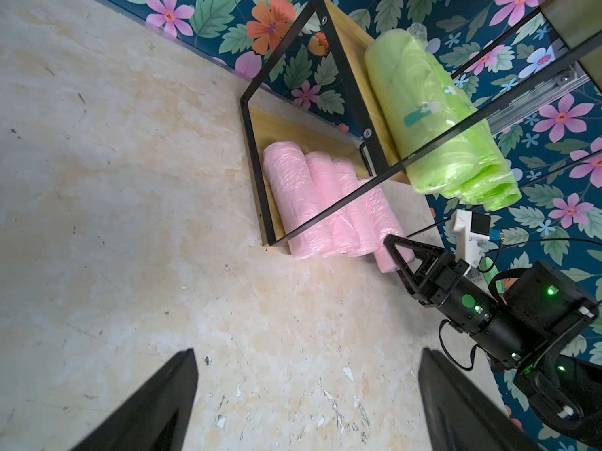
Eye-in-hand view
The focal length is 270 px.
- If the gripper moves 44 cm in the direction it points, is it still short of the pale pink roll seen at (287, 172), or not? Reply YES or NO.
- NO
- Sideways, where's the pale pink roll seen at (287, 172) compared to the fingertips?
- 3.1 cm to the left
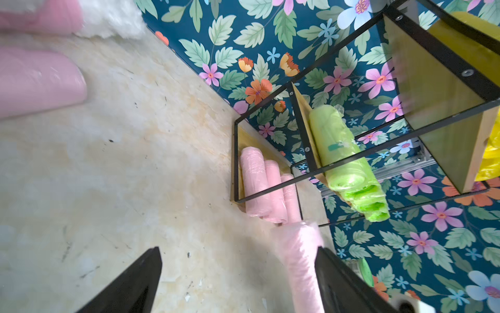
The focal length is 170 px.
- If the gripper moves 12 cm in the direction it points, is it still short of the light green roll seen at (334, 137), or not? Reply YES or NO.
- YES
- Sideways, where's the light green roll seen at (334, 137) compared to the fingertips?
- 14.4 cm to the right
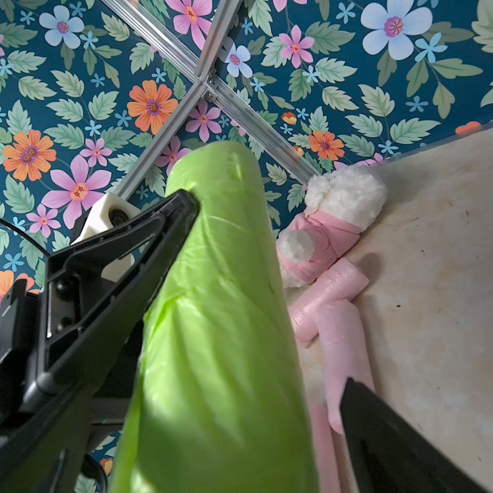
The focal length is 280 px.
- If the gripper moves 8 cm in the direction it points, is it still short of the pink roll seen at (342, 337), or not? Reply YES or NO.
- YES
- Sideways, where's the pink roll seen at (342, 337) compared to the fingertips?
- 15.5 cm to the right
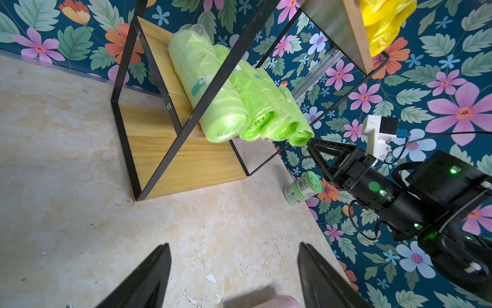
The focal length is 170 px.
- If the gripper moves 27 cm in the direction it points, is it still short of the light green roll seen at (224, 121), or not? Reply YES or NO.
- NO
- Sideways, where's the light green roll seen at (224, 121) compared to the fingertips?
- 1.4 cm to the left
